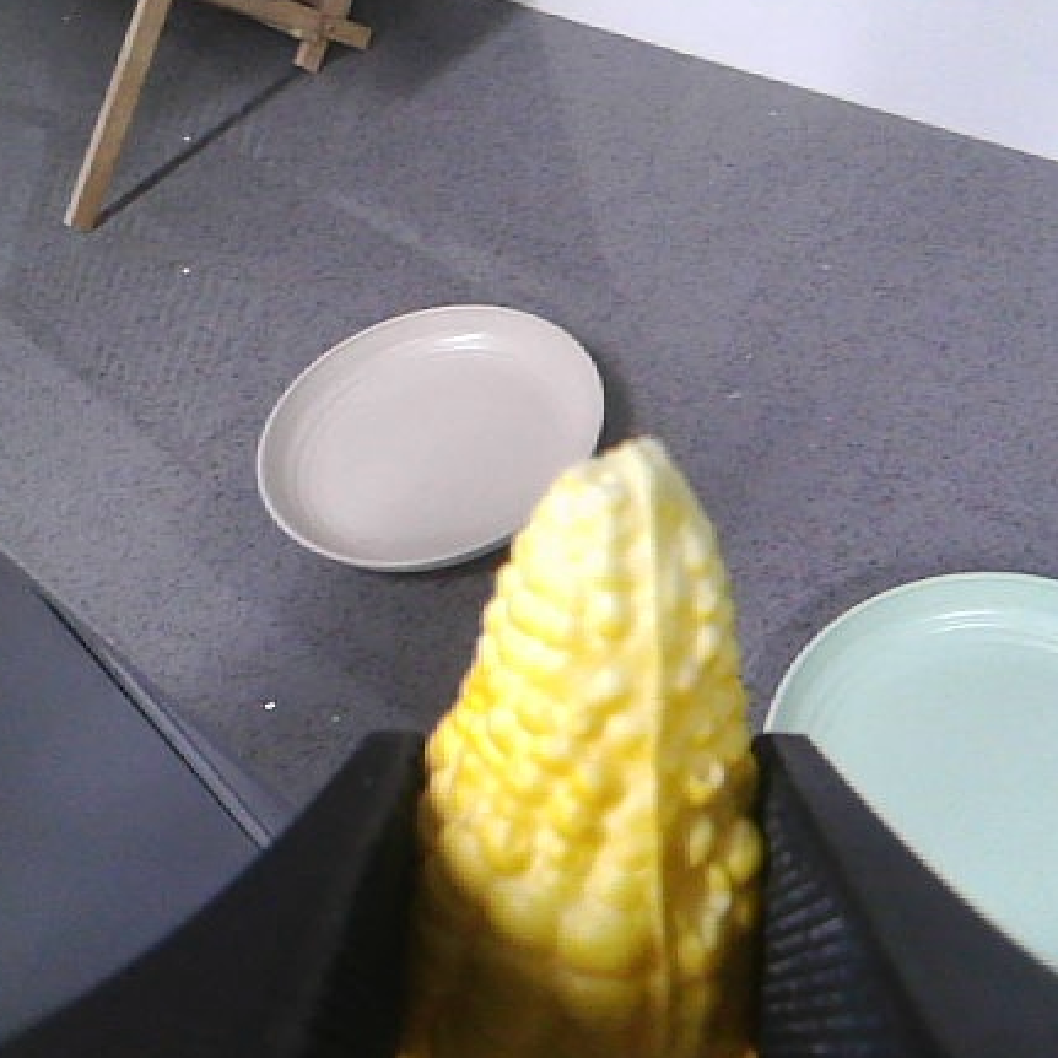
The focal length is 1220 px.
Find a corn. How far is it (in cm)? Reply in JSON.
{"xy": [587, 902], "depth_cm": 10.2}
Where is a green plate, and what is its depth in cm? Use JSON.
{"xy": [1051, 747], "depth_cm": 52.0}
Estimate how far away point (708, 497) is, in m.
0.65
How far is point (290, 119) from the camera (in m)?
0.98
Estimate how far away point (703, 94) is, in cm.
89.8
